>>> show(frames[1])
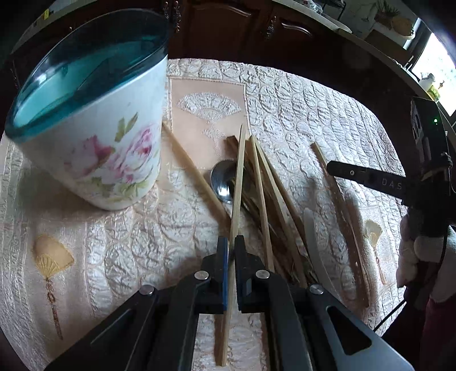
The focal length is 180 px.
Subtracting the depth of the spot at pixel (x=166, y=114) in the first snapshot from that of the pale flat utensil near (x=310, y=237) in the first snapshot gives -1.3 inches.
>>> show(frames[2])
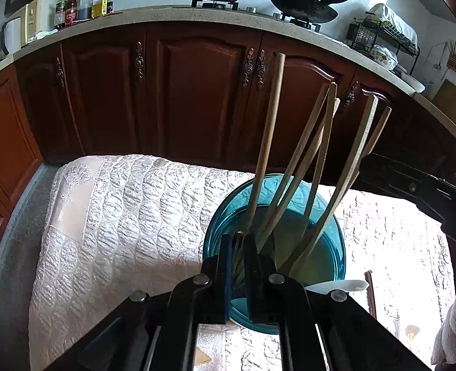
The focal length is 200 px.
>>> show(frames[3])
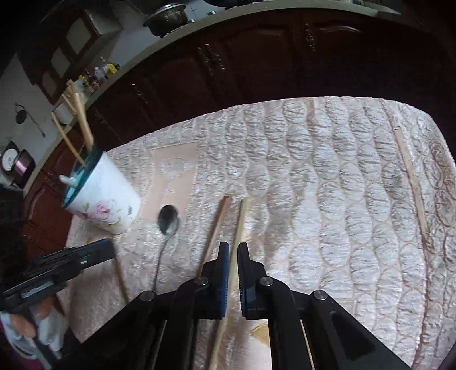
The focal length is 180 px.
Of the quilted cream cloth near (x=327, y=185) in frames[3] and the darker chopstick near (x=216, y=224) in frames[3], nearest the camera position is the quilted cream cloth.
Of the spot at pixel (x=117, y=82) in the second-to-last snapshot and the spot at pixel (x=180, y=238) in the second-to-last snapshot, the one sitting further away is the spot at pixel (x=117, y=82) in the second-to-last snapshot.
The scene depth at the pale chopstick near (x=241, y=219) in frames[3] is 7.7 inches.
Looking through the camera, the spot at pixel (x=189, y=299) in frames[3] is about 2.5 inches away.
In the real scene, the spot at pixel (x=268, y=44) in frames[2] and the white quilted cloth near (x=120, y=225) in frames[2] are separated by 27.3 inches, point to point.
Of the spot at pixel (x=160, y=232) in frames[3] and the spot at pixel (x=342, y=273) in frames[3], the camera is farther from the spot at pixel (x=160, y=232) in frames[3].
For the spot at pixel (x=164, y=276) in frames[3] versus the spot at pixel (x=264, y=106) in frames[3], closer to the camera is the spot at pixel (x=164, y=276) in frames[3].
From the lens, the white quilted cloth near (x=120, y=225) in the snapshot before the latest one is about 9.4 inches away.
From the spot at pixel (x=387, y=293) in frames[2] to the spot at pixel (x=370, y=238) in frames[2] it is 4.4 inches.
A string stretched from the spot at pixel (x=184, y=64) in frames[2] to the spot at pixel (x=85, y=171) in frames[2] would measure 21.7 inches.
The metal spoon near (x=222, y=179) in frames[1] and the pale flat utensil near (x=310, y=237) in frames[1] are 4.1 inches apart.
